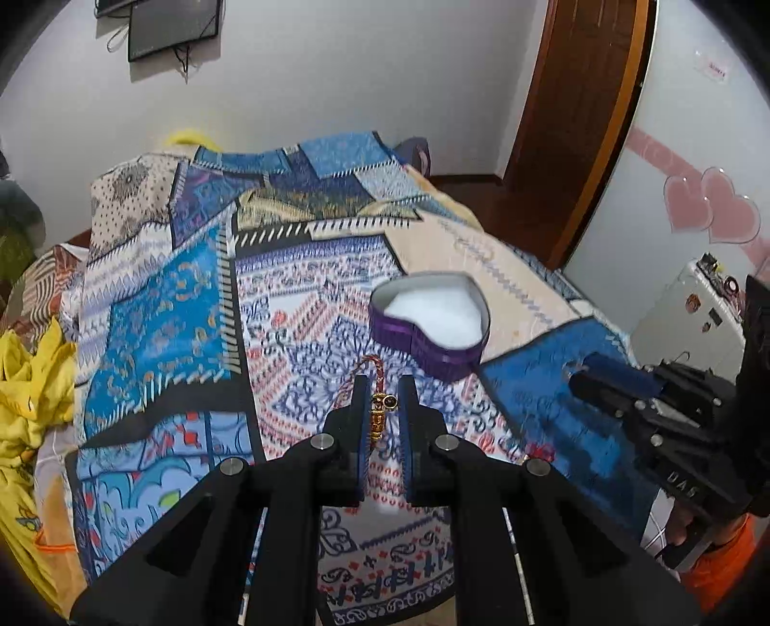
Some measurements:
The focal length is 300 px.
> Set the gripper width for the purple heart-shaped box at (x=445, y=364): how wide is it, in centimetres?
9.3 centimetres
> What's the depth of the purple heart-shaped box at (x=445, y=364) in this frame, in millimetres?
205 millimetres
